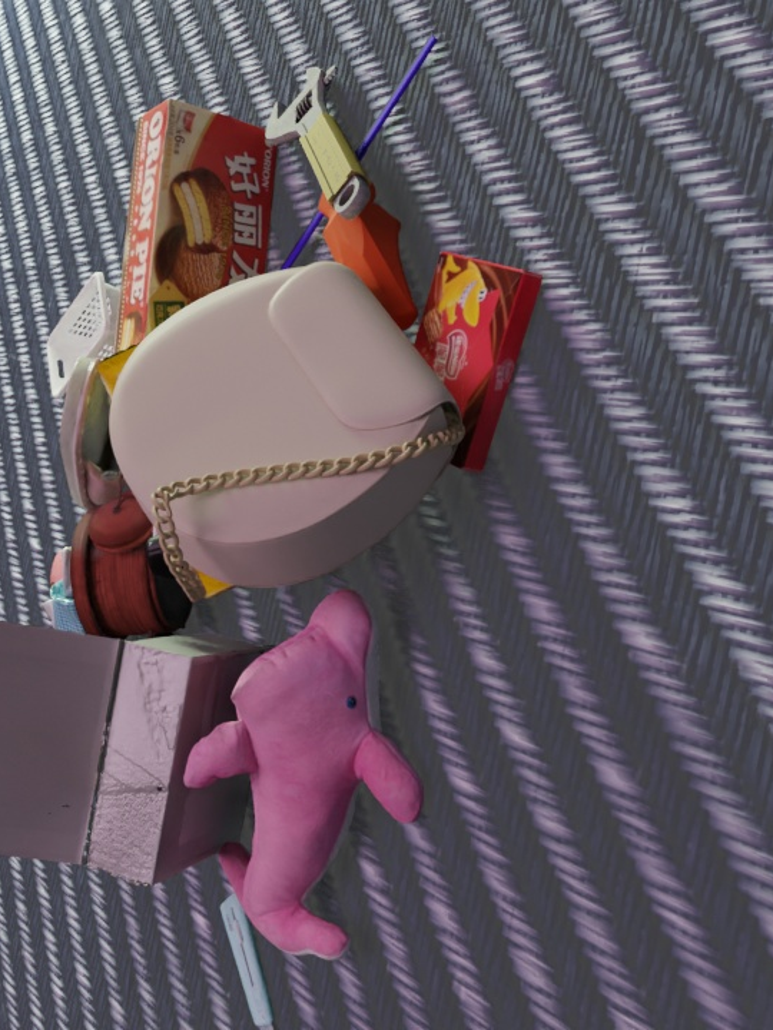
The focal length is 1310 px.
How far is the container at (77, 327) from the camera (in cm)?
135.8
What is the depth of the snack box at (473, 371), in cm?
88.0
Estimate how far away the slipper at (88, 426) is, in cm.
120.0
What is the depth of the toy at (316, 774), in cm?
91.2
